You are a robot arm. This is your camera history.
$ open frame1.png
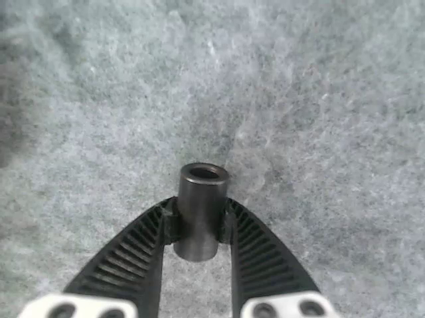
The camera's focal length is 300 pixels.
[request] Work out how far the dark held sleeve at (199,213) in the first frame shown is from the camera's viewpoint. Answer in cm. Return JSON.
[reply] {"estimate_cm": 11}
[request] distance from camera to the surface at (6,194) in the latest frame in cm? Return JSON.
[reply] {"estimate_cm": 13}
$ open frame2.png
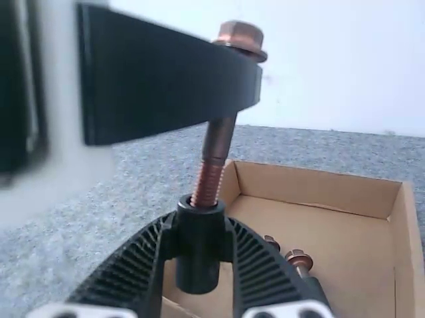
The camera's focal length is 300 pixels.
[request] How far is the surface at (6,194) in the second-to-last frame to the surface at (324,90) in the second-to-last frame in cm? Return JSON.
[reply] {"estimate_cm": 14}
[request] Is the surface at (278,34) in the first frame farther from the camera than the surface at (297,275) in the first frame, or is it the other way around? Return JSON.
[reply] {"estimate": "surface at (278,34) in the first frame"}
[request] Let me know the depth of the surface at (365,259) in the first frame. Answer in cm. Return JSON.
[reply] {"estimate_cm": 14}
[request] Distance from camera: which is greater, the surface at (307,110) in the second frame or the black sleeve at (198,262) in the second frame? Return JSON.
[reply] {"estimate": "surface at (307,110) in the second frame"}
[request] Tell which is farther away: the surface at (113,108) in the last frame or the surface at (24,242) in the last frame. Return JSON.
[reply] {"estimate": "surface at (24,242) in the last frame"}
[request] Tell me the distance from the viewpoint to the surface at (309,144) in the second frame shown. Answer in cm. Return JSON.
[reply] {"estimate_cm": 37}
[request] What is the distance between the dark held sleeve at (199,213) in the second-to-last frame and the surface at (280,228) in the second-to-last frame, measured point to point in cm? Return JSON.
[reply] {"estimate_cm": 4}
